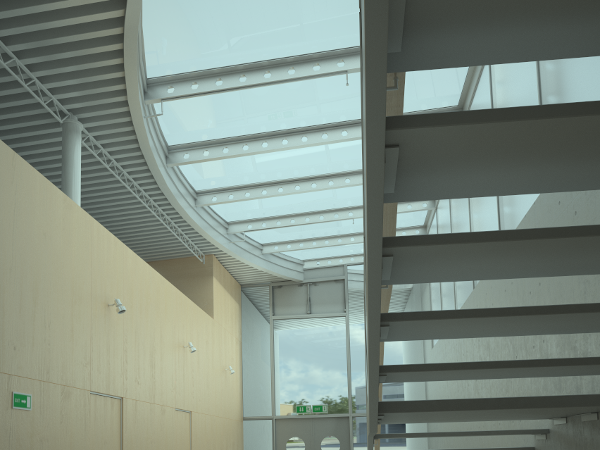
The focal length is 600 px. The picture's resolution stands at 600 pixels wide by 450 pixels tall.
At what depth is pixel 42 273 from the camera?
6.04 m

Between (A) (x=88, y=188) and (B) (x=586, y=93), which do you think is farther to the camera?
(A) (x=88, y=188)

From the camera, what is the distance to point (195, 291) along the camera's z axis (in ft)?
42.7

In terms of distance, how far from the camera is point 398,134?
173 cm

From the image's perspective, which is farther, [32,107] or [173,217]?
[173,217]

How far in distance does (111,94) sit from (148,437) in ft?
14.7

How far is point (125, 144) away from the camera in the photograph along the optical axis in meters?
8.48

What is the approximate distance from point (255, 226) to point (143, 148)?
465 cm

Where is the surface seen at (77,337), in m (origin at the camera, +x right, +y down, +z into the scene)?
(-2.45, 1.22, 6.55)

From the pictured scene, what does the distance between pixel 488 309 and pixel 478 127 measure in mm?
1012

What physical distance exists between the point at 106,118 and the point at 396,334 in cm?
607

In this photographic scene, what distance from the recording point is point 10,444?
4999 millimetres

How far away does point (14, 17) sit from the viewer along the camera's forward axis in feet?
20.5

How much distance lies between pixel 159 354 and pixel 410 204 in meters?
6.17

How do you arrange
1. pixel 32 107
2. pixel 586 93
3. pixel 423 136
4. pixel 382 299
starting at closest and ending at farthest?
1. pixel 423 136
2. pixel 382 299
3. pixel 586 93
4. pixel 32 107

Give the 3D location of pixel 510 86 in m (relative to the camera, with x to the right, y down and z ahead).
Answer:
(2.17, -1.37, 6.74)

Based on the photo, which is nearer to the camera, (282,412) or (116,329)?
(116,329)

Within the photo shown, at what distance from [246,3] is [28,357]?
4235 mm

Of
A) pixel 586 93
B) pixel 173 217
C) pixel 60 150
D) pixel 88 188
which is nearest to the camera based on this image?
pixel 586 93

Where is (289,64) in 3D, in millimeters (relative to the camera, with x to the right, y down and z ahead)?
(-119, -1857, 8037)

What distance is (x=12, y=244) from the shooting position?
5607mm

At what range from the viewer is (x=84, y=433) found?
635 centimetres

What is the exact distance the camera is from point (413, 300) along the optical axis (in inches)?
607
